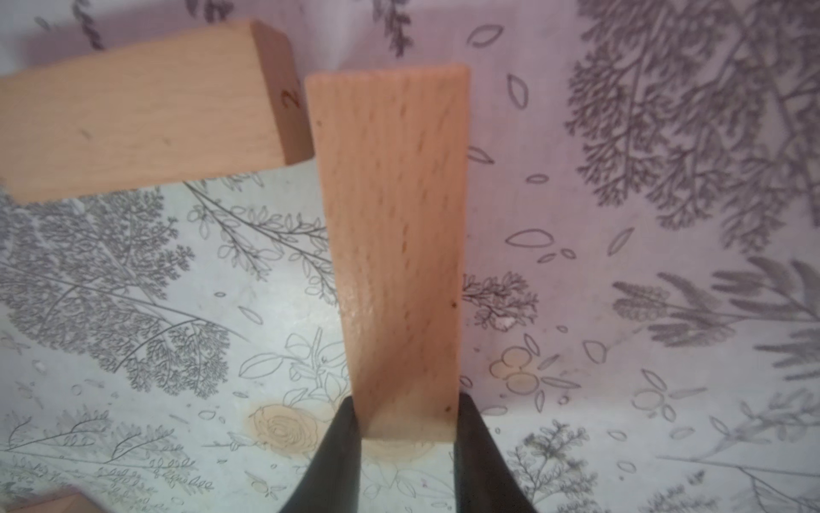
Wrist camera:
Horizontally, the plain tan rectangular wooden bar at <180, 107> is offset from the gripper to the left.
Measured from the camera, the plain tan rectangular wooden bar at <180, 107> is 6 cm away.
